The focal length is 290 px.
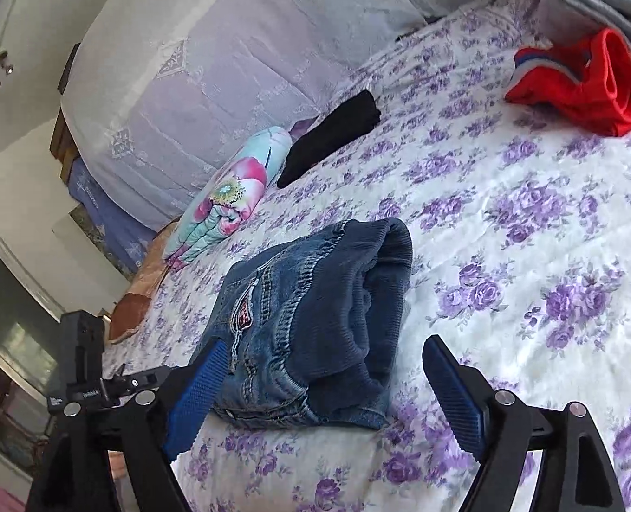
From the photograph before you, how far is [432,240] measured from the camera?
8.52 inches

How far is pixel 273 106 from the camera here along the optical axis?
2.742 ft

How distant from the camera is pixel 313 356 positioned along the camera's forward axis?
0.143 metres

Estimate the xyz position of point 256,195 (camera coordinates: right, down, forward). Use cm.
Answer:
(-14.4, -14.6, 67.5)

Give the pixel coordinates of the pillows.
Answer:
[231, 63]

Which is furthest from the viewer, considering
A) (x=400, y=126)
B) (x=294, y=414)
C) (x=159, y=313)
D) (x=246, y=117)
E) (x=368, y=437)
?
(x=246, y=117)

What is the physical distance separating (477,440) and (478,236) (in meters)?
0.163

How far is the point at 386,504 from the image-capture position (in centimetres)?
9.8

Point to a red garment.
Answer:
(580,81)

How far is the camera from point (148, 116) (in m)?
0.876

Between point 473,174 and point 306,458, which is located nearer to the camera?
point 306,458

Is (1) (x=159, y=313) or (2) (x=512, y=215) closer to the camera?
(2) (x=512, y=215)

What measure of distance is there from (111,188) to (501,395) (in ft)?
5.022

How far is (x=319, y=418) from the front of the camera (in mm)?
151

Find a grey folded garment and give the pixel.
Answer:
(626, 35)

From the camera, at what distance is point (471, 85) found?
0.390m

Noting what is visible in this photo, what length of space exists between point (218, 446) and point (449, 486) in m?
0.199

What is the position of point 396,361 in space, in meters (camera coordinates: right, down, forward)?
(0.049, 0.064, 0.162)

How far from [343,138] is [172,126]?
2.358 ft

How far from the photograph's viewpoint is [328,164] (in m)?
0.562
